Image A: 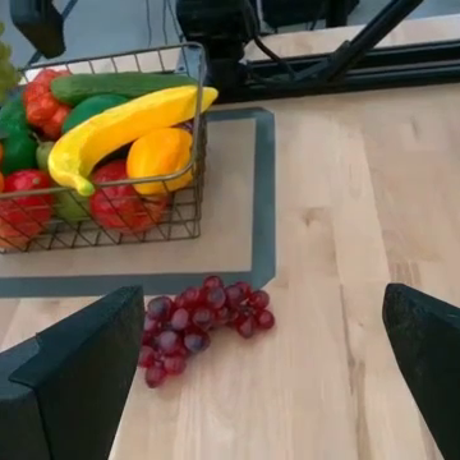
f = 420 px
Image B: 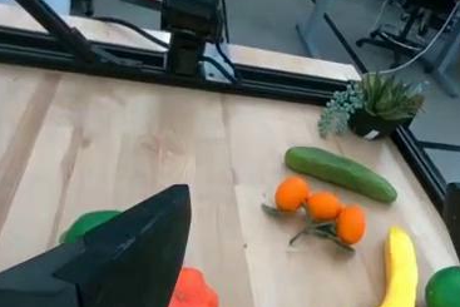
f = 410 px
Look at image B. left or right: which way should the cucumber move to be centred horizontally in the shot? left
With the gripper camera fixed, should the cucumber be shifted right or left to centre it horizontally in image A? right
